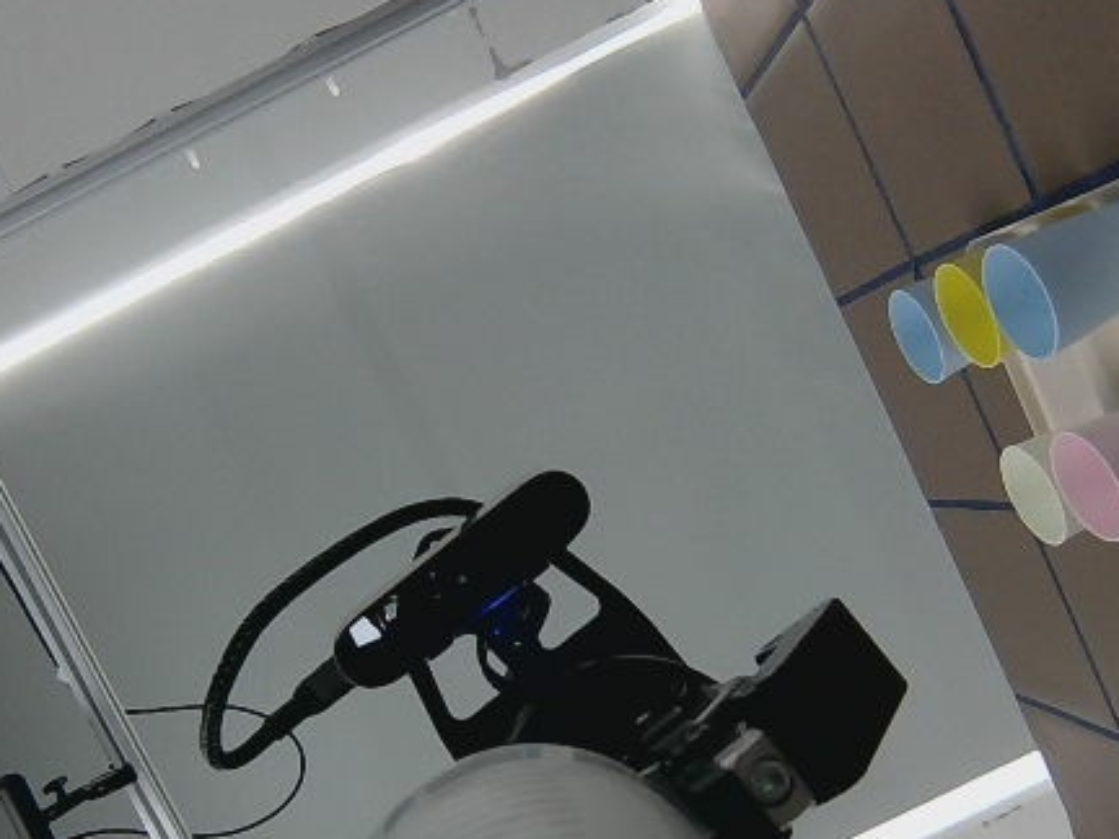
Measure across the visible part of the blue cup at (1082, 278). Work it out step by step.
Real size ≈ 6.6 cm
Edges: (1060, 221), (1101, 325)
Apparent size = √((1101 − 1060)² + (325 − 221)²) = 112 px
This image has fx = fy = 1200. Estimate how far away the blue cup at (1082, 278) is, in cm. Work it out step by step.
Distance = focal length × real size / apparent size = 1200 × 6.6 / 112 = 70.7 cm
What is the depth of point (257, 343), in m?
2.572
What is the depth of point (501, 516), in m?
0.344
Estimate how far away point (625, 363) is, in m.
2.571
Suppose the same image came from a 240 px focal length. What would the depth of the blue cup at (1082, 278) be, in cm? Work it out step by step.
Distance = focal length × real size / apparent size = 240 × 6.6 / 112 = 14.1 cm
